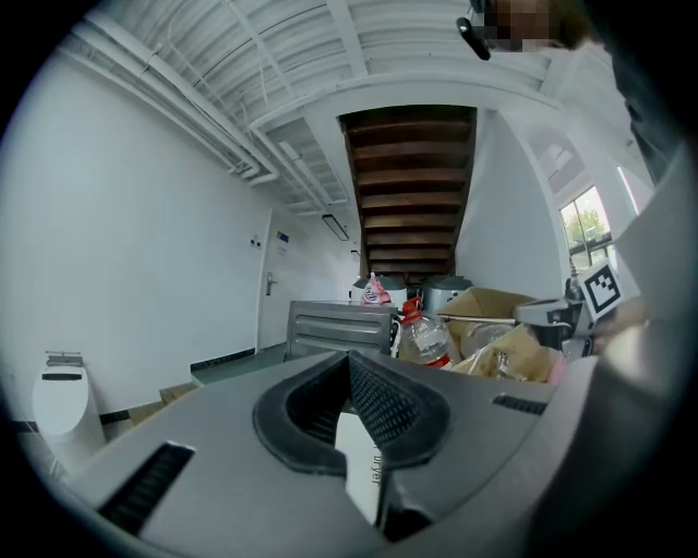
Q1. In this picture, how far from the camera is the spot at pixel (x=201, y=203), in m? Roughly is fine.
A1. ~1.20 metres

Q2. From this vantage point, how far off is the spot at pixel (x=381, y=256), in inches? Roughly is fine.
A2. ~94 inches

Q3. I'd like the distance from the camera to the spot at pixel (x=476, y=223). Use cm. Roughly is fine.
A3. ~160 centimetres

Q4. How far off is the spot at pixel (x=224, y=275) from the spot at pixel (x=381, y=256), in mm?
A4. ~2044 millimetres

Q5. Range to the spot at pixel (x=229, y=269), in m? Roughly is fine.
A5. ~1.60 metres

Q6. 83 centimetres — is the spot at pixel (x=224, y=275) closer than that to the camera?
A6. no

